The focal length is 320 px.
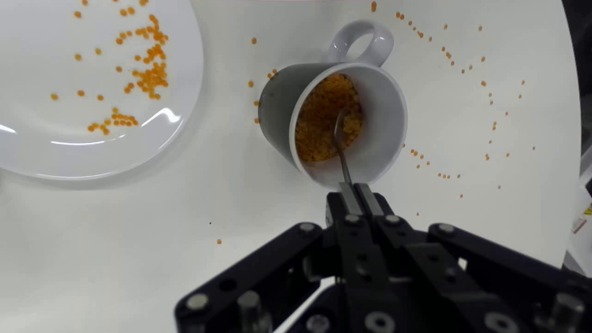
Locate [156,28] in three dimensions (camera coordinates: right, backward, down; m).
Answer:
(-0.105, -0.237, -0.104)

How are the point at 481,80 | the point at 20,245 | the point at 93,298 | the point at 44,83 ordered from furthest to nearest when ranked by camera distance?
the point at 481,80, the point at 93,298, the point at 20,245, the point at 44,83

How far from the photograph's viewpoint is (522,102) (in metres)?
0.396

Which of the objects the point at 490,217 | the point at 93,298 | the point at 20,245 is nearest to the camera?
the point at 20,245

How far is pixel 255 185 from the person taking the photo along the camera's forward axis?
1.012 ft

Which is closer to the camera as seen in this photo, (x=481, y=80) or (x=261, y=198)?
(x=261, y=198)

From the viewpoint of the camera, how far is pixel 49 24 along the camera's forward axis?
0.707ft

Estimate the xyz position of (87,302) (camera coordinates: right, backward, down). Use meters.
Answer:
(-0.192, -0.289, 0.125)

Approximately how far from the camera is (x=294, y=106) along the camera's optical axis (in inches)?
7.71

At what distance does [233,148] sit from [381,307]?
9.20 inches

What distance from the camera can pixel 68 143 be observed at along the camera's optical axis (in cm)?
24.0

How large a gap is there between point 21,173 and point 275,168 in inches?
7.78

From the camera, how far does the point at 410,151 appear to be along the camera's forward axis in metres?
0.360

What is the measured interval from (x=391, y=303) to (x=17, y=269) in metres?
0.319

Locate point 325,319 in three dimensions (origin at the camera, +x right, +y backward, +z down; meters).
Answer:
(0.008, -0.081, 0.039)

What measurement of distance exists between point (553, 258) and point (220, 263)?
0.541 metres

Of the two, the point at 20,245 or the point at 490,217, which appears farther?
the point at 490,217

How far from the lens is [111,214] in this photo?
0.272 metres

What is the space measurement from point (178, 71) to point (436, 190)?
1.044ft

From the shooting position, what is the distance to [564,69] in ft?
1.321

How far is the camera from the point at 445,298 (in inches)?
3.12

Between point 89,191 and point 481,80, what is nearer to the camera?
point 89,191

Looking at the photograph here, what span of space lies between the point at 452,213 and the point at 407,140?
0.134m
